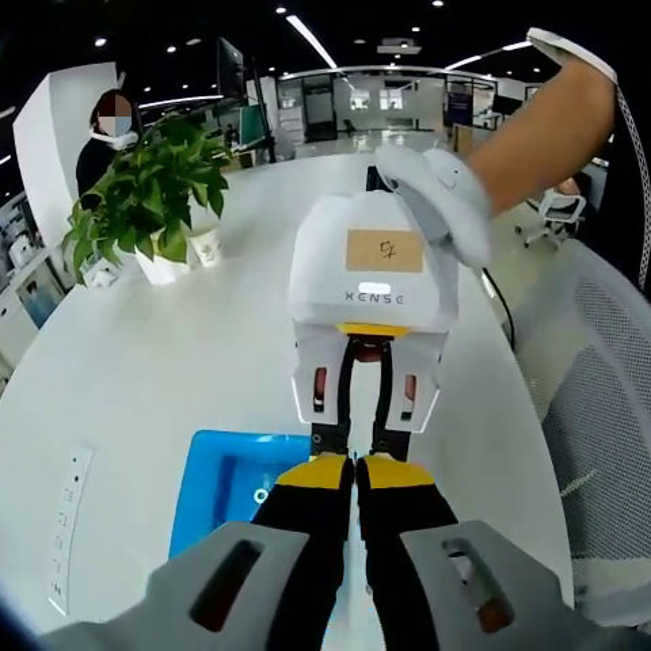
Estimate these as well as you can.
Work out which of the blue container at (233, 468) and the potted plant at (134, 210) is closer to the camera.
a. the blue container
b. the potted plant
a.

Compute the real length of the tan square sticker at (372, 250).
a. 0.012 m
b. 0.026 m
b.

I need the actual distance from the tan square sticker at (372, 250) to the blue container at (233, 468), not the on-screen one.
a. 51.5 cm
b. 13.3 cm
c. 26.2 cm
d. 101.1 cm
c.

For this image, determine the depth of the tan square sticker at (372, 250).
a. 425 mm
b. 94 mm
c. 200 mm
b.

